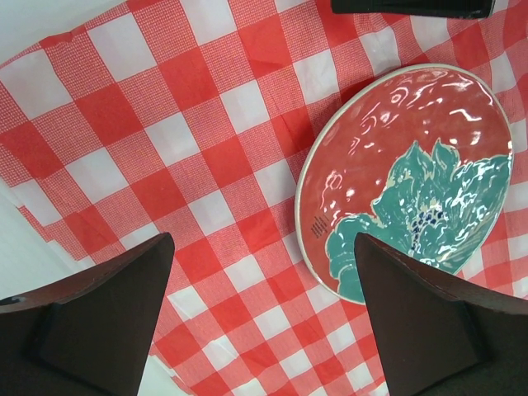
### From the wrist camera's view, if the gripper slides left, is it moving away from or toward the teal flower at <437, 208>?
Away from.

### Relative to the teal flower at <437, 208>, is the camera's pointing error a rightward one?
No.

